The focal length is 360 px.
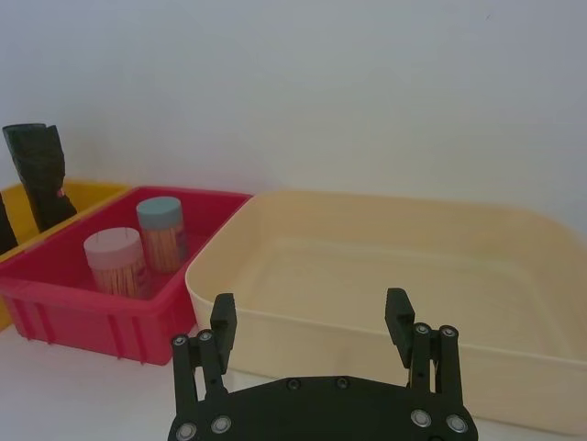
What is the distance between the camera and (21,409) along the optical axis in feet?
0.929

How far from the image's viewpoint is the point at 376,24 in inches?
14.71

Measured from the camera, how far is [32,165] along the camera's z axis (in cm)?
40.2

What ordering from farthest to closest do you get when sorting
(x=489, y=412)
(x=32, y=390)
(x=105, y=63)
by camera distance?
1. (x=105, y=63)
2. (x=32, y=390)
3. (x=489, y=412)

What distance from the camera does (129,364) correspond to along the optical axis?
31.7 centimetres

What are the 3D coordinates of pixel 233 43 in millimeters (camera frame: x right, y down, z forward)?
(-74, -210, 426)

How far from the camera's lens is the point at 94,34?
1.556 ft

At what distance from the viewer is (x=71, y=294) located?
30.2cm

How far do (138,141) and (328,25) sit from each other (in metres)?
0.320

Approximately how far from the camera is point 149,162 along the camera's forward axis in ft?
1.776

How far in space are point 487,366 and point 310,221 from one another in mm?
276

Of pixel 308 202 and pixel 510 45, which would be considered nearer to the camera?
pixel 510 45

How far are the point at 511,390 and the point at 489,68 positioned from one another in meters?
0.299

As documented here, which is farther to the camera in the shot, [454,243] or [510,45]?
[454,243]

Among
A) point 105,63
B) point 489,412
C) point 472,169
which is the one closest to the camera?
point 489,412

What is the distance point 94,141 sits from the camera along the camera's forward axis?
55.9cm

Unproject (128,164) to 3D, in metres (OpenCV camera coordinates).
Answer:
(-0.257, -0.086, 0.554)

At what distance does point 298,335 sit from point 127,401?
0.504ft

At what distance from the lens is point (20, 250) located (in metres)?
0.352

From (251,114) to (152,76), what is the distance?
0.147 metres

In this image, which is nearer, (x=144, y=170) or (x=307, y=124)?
(x=307, y=124)

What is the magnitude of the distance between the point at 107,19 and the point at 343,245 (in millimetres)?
420

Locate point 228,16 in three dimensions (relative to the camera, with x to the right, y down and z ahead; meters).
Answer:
(-0.077, -0.236, 0.414)
